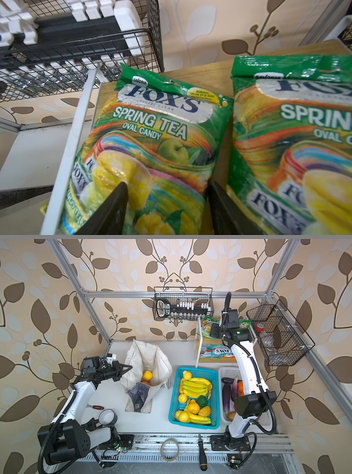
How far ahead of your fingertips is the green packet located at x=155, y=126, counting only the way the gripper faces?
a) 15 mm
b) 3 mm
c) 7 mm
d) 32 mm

d

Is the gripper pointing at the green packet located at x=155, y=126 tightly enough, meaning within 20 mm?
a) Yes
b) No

b

